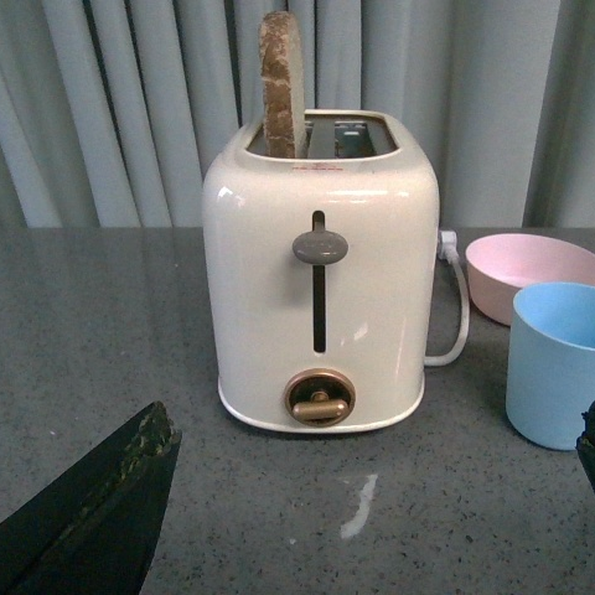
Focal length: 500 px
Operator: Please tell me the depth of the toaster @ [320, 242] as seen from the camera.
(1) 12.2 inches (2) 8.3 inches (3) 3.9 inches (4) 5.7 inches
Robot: (2)
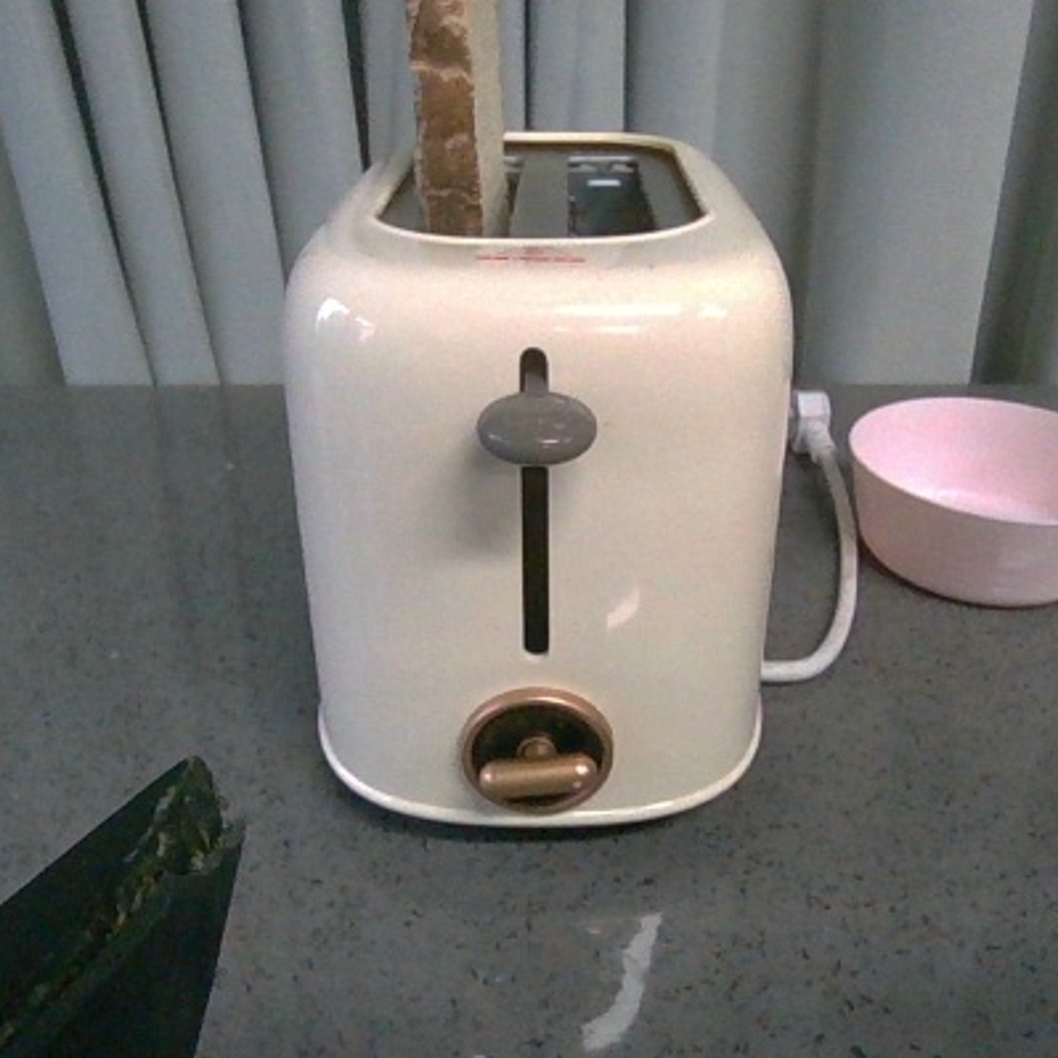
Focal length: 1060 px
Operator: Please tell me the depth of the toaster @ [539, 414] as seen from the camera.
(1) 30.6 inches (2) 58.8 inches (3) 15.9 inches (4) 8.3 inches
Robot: (4)
